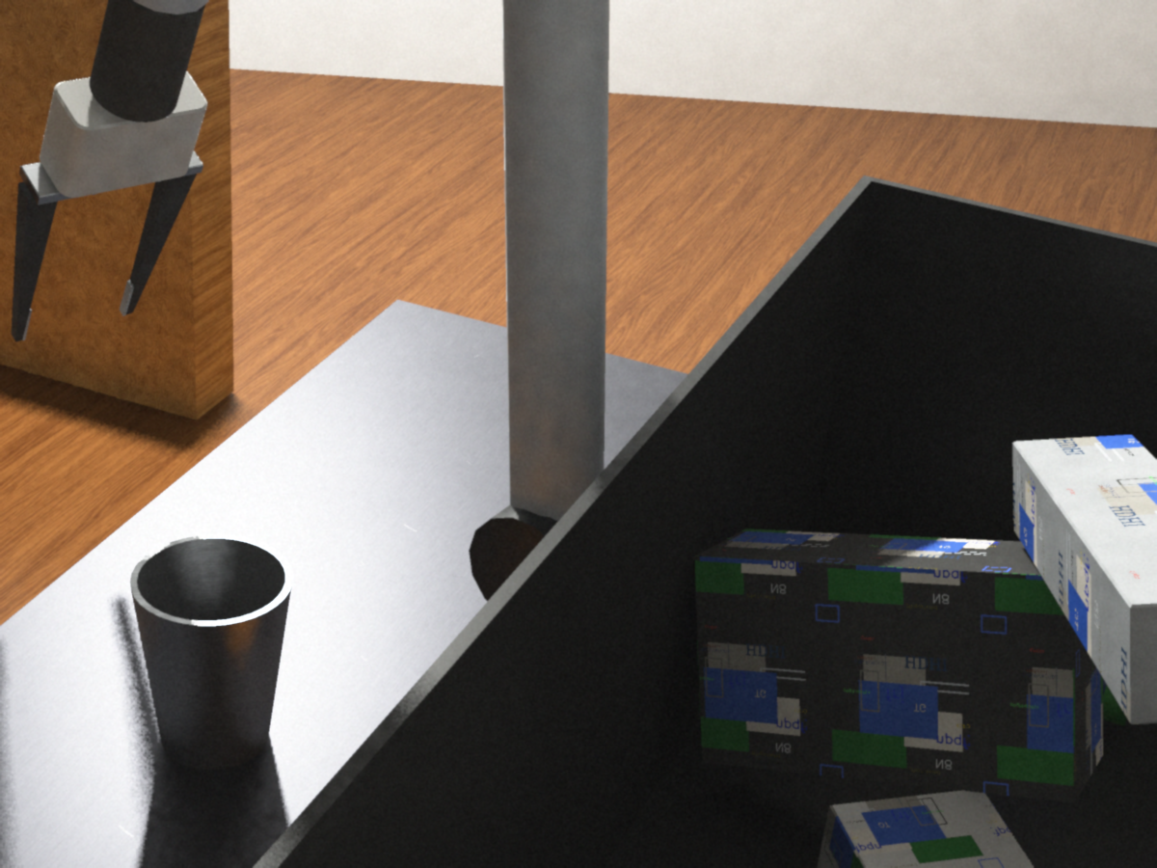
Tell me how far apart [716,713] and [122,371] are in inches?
70.45

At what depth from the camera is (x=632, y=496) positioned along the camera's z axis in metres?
0.649

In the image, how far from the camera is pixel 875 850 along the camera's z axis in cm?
68.3

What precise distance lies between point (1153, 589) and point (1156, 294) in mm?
341

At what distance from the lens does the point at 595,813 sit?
722 millimetres

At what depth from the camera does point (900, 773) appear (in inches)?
28.69

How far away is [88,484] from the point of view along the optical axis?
224.3 cm

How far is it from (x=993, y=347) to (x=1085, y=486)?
9.73 inches

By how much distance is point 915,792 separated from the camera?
82.3 centimetres

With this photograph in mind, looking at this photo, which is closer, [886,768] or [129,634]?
[886,768]

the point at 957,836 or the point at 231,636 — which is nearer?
the point at 957,836

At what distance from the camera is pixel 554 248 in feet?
2.386

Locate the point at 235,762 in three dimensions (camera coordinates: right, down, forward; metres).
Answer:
(-0.154, 0.147, 0.802)

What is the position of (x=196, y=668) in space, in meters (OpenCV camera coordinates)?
(-0.163, 0.100, 0.763)

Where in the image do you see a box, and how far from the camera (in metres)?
[893,664], 0.723 metres

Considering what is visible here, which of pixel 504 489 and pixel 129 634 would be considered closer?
pixel 129 634

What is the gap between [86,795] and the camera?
77.9 centimetres

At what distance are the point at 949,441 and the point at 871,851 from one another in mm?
309
